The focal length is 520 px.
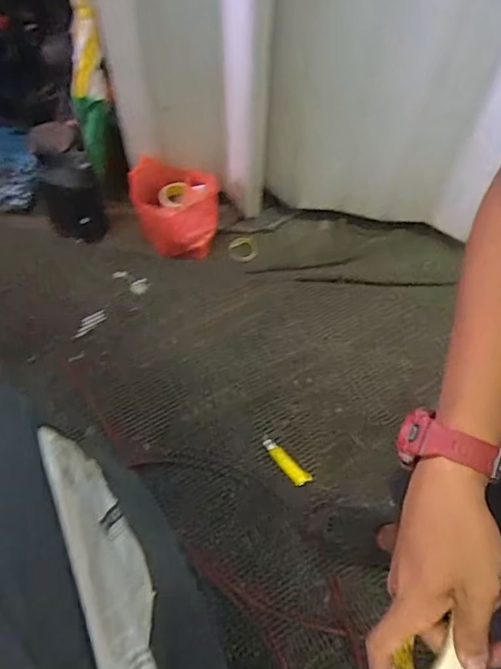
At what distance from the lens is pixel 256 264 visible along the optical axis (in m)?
1.67

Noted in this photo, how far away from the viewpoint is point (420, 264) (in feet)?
5.41

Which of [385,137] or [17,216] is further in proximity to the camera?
[17,216]

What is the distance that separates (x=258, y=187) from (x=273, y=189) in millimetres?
70

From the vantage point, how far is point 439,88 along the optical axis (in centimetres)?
133.4

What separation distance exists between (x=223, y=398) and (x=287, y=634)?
0.58 meters

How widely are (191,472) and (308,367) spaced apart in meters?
0.44

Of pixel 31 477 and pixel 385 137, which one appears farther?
pixel 385 137

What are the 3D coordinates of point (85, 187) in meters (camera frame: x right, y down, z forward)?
(-0.503, -0.447, 1.569)

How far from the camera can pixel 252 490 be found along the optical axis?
129.8 centimetres

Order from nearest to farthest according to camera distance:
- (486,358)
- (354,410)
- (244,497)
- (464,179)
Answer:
(486,358) → (244,497) → (354,410) → (464,179)

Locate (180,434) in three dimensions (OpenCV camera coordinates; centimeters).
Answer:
(-18.4, 26.5, 136.0)

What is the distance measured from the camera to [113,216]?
1688 mm

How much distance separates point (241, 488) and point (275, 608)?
0.28m

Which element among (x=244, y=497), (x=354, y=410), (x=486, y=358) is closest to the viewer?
(x=486, y=358)

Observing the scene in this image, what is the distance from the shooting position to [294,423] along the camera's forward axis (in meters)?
1.40

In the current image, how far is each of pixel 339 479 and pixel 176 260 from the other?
32.93 inches

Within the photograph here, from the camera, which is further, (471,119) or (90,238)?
(90,238)

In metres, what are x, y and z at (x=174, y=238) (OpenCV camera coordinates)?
(-0.229, -0.290, 1.561)

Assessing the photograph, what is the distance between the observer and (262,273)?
165.2 cm

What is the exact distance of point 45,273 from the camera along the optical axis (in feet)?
5.23

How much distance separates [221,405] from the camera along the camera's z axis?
141.1 centimetres

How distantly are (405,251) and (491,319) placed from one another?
1.36 meters
